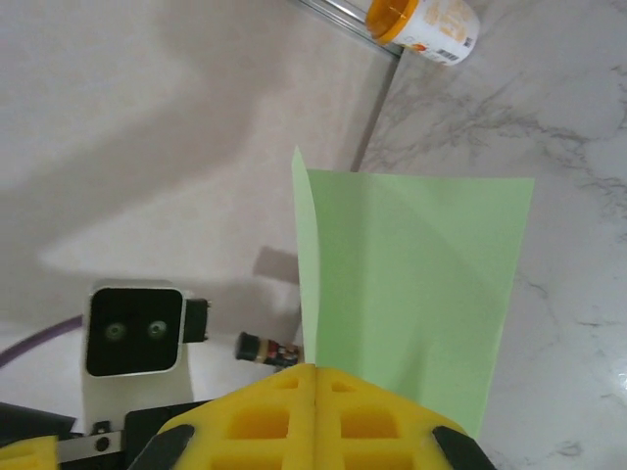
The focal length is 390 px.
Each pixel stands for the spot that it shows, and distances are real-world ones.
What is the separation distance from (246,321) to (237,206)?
210mm

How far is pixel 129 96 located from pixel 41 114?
0.12 metres

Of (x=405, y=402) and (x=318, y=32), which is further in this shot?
(x=318, y=32)

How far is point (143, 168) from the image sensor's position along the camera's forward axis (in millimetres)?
618

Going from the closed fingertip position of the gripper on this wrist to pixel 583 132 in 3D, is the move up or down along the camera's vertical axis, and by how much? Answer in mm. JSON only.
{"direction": "up", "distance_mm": 111}

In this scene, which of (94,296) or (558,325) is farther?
(558,325)

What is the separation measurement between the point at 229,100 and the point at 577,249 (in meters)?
0.56

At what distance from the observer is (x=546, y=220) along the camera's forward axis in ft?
0.91

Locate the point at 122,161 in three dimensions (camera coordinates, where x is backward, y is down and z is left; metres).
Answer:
(-0.607, -0.122, 0.301)

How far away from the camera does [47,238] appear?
0.58m

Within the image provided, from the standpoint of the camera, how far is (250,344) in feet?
1.83

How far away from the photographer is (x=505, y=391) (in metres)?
0.26

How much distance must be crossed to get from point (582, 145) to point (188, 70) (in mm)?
563

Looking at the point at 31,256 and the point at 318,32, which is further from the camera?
the point at 318,32

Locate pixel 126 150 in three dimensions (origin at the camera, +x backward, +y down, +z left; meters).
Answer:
(-0.607, -0.139, 0.295)

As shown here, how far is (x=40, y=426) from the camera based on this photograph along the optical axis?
21.8 centimetres

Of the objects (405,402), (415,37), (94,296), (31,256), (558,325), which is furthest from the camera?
(31,256)

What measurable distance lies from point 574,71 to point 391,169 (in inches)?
10.12

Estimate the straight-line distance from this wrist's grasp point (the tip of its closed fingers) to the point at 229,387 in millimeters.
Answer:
677

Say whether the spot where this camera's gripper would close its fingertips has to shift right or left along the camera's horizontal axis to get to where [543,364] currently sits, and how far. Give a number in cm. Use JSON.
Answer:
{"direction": "right", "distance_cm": 14.6}

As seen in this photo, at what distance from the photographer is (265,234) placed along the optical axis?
0.69 metres

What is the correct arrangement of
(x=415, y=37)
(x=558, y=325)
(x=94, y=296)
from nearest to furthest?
(x=94, y=296) < (x=558, y=325) < (x=415, y=37)

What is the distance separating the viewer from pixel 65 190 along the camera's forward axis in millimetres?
578

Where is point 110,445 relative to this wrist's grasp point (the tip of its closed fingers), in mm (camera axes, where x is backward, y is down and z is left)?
(-75, 55, 90)

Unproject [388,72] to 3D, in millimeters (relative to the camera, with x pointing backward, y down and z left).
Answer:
(-723, -312, -142)

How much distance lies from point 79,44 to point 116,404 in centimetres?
59.3

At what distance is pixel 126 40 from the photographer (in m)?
0.59
